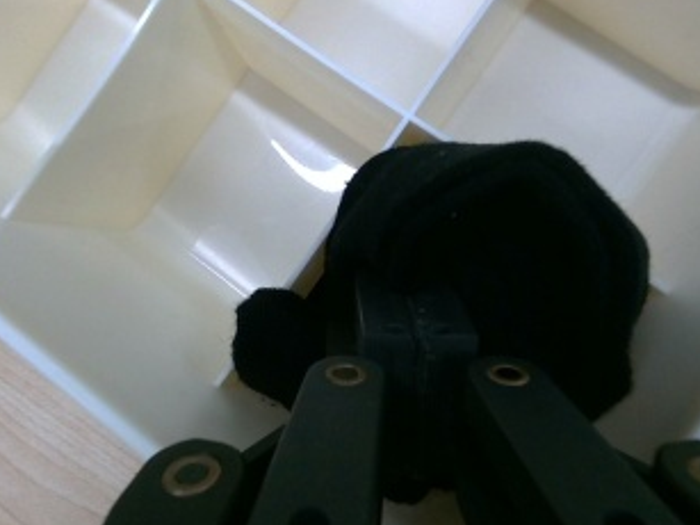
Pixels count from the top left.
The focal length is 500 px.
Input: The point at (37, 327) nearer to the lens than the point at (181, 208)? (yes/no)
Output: Yes
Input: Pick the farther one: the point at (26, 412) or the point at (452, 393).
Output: The point at (26, 412)
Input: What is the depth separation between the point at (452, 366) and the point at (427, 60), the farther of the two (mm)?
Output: 66 mm
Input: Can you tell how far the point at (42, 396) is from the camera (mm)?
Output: 151 mm
